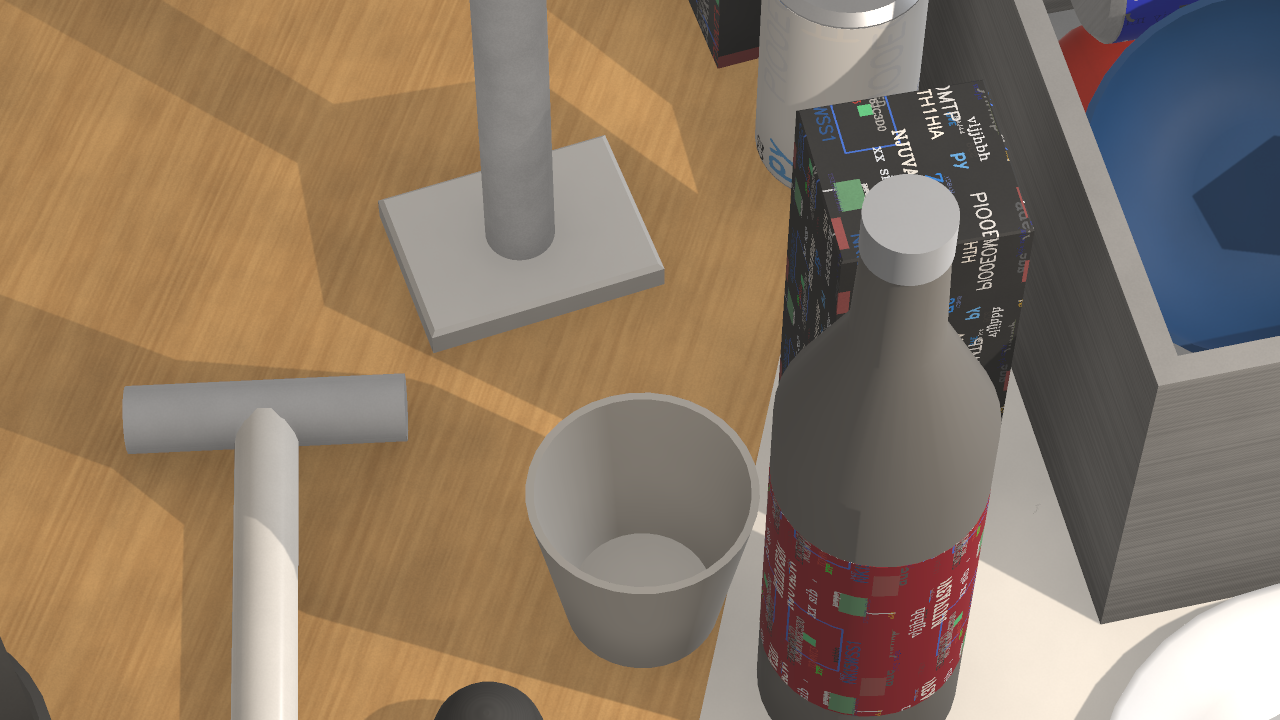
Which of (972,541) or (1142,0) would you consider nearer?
(972,541)

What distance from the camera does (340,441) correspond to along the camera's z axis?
130.9 cm

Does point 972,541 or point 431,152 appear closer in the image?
point 972,541

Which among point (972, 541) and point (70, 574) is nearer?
point (972, 541)

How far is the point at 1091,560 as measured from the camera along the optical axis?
50.02 inches

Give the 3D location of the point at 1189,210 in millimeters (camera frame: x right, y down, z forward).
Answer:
(214, -58, 1296)

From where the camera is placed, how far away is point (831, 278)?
116.2cm

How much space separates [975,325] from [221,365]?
0.326m

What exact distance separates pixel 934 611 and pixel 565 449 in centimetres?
16.3

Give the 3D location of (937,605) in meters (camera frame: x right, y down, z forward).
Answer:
(0.103, 0.085, 1.152)

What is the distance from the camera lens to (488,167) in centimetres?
130.5

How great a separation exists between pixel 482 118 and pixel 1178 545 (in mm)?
310

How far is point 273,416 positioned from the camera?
4.260 ft

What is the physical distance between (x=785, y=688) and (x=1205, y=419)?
185 mm

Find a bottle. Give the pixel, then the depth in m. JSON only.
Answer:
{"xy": [878, 484], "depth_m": 1.081}

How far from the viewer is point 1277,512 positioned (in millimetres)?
1231

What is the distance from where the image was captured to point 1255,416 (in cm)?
116.7

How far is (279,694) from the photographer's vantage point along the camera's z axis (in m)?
1.234
